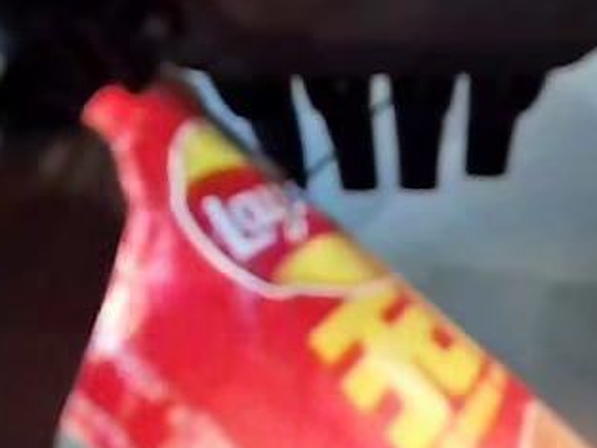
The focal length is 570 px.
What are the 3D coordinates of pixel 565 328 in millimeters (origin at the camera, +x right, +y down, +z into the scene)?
(124, 49, 253)

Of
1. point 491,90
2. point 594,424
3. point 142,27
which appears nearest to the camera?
point 142,27

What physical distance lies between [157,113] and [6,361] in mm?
55

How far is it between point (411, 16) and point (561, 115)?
0.237 metres

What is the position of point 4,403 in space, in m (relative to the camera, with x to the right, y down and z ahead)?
(-0.042, 0.026, 0.095)

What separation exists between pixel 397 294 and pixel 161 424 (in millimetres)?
49

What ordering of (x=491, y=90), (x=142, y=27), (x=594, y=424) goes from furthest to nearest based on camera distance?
(x=594, y=424)
(x=491, y=90)
(x=142, y=27)

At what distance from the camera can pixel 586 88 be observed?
264mm

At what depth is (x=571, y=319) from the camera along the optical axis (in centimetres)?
25.2

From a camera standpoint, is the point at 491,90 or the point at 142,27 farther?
the point at 491,90

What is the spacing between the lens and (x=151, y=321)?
0.119 metres

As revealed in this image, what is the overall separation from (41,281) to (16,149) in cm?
2.0

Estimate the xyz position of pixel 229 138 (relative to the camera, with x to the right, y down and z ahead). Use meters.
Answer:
(-0.014, -0.018, 0.125)

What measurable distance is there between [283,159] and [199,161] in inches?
1.26

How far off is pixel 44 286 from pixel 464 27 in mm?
68

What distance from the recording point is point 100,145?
86mm

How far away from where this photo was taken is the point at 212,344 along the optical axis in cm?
11.2

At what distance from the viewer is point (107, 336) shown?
119 mm

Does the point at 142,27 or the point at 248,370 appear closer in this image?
the point at 142,27

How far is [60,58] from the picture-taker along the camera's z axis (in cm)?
7.6

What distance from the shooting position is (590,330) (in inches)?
9.80

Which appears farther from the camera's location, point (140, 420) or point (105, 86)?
point (140, 420)

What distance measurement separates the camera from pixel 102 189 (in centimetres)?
8.7
